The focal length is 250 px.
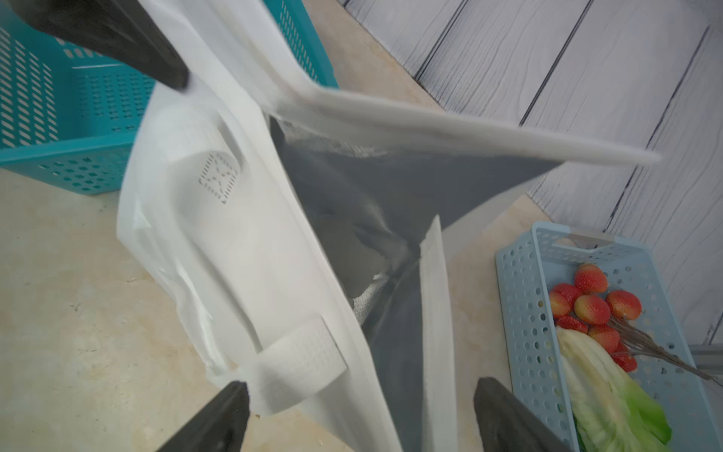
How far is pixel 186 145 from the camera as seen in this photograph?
0.441 feet

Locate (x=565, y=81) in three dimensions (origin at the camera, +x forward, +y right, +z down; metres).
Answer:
(0.371, 0.305, -0.217)

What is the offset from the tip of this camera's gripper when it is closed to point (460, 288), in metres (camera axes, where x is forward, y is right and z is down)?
(0.267, 0.146, 0.015)

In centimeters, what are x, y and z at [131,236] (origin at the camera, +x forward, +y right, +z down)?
(18.3, -16.4, -0.2)

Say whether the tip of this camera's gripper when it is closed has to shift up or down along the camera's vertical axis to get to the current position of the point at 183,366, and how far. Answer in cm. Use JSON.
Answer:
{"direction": "down", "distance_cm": 7.4}

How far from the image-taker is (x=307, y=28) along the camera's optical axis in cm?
32.9

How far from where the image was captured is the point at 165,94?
0.147 m

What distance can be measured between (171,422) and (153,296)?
4.81 inches

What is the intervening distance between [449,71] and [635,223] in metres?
0.370

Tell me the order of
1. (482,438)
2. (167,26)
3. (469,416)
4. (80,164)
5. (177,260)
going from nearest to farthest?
(482,438) < (167,26) < (177,260) < (80,164) < (469,416)

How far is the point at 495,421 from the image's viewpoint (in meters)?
0.079

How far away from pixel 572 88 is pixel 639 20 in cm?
7.9

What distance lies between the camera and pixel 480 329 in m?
0.348

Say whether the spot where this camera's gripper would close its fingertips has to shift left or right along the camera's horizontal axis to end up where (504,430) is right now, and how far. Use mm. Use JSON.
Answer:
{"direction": "right", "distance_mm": 43}

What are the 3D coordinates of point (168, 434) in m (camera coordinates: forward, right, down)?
(0.247, -0.186, 0.178)

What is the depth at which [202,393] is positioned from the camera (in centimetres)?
26.2

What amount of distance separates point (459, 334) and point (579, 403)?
139 mm

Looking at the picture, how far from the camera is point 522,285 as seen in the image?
332mm

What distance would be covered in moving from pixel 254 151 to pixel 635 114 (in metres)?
0.494

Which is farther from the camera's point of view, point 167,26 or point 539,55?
point 539,55

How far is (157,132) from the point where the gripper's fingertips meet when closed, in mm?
165

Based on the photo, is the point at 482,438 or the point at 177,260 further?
the point at 177,260

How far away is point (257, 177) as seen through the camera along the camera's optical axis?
0.415 ft

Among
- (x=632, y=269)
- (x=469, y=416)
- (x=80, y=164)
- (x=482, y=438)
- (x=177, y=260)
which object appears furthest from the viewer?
(x=632, y=269)

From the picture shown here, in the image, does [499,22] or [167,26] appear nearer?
[167,26]

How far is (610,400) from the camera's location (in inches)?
10.83

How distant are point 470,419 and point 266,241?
32.4 cm
